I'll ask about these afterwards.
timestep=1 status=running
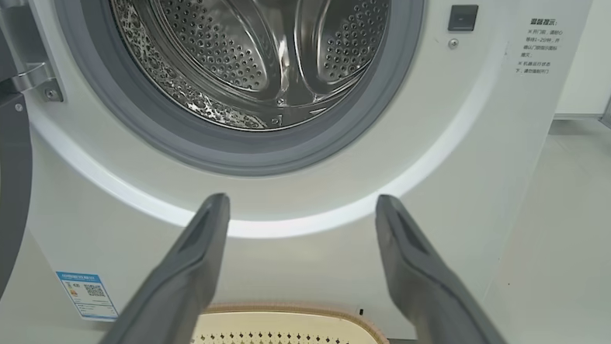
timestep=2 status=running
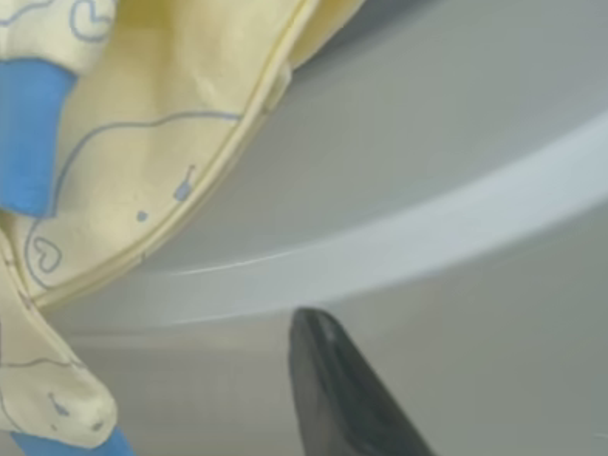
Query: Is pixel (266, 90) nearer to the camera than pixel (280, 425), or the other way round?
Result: pixel (266, 90)
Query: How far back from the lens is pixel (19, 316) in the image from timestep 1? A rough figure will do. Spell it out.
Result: sixty-three centimetres
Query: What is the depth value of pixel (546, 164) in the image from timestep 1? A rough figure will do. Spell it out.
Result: ninety-seven centimetres
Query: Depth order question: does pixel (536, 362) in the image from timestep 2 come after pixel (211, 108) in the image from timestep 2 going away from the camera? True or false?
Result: true
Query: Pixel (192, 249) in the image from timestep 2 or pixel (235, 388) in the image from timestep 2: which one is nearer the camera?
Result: pixel (192, 249) in the image from timestep 2
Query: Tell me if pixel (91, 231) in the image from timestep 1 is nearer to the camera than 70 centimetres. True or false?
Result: true
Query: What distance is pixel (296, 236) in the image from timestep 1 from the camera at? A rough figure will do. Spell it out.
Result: forty-five centimetres
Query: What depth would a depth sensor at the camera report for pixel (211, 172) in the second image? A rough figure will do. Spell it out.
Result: eighteen centimetres
